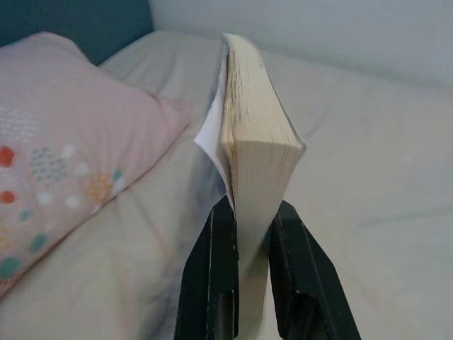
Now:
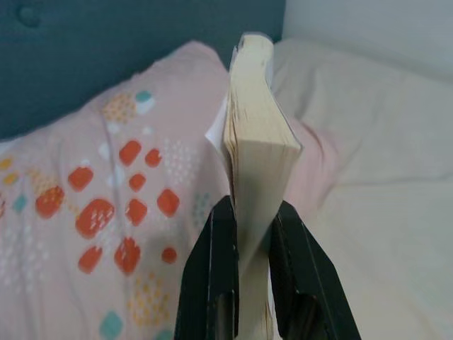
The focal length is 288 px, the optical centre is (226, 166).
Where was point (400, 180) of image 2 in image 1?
hidden
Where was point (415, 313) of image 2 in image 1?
hidden
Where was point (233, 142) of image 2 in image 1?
moved
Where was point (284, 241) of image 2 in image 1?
on the gripper
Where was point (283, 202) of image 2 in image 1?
on the gripper
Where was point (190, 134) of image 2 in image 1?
[30, 103]
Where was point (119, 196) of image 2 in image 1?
out of view
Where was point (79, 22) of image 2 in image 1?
out of view
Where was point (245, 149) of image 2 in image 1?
moved
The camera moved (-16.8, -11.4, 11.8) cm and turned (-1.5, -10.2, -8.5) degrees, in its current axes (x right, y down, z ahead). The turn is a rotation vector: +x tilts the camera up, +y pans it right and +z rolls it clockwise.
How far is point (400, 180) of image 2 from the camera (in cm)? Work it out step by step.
Match in image 1: hidden, so can't triangulate
Depth ≈ 50.0 cm
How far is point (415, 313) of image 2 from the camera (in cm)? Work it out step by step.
Match in image 1: hidden, so can't triangulate
Depth ≈ 36.7 cm
